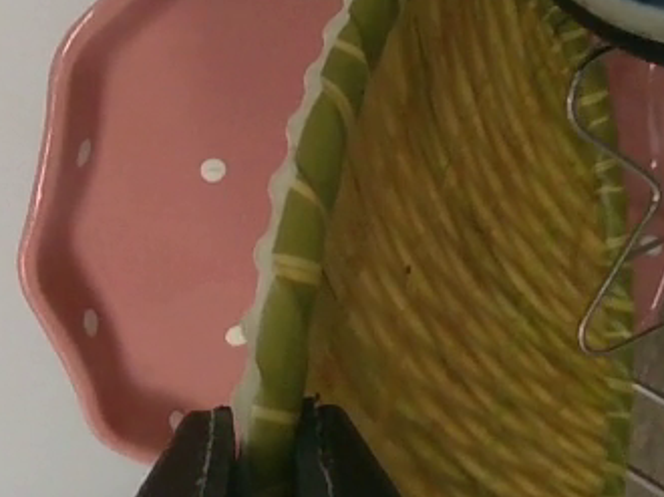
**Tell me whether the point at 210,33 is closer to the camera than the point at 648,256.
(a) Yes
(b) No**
a

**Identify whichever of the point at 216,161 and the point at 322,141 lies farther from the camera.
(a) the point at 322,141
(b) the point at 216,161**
b

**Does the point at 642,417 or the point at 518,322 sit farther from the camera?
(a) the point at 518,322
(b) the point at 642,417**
b

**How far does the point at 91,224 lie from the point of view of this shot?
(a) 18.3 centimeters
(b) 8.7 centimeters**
a

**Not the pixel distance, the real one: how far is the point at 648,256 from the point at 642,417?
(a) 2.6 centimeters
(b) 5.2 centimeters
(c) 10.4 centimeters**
c

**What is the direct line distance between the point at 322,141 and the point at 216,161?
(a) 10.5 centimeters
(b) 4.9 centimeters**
a

